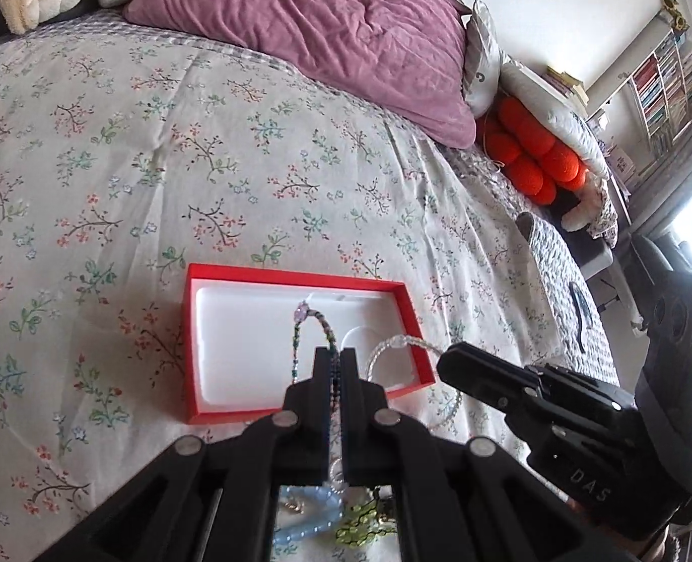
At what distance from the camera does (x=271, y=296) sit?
0.211 metres

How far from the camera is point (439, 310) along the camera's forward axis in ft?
1.207

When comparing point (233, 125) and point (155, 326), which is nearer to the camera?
point (155, 326)

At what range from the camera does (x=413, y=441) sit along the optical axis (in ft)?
0.226

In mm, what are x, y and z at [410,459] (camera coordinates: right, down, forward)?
(15, 42, 63)

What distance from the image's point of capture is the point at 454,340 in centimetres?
35.9

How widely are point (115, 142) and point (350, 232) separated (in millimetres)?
270

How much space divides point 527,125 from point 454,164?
12.56 inches

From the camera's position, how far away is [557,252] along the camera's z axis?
22.35 inches

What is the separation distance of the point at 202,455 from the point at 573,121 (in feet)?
3.162

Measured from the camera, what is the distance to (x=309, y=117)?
36.1 cm

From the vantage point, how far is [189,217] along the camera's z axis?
0.777 feet

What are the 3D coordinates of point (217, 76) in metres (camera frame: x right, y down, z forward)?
(-0.158, -0.256, 0.301)

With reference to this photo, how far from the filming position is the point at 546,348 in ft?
1.387

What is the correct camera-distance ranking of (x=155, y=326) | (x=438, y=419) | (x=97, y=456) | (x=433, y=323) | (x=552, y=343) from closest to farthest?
(x=97, y=456) → (x=155, y=326) → (x=438, y=419) → (x=433, y=323) → (x=552, y=343)

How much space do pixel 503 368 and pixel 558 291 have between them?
53.7cm

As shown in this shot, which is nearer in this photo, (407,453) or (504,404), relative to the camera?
(407,453)

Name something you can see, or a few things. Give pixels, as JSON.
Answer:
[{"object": "dark multicoloured bead bracelet", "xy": [314, 324]}, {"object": "pale blue bead bracelet", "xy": [314, 513]}]
